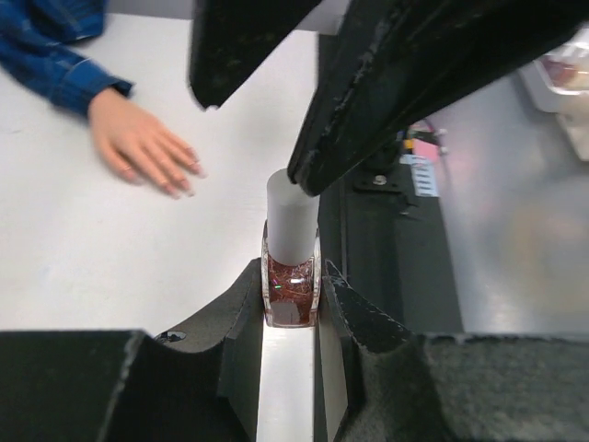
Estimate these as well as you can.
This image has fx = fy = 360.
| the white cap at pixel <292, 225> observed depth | 11 centimetres |
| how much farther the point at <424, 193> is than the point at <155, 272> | 8 centimetres |
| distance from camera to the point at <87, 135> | 49 centimetres |
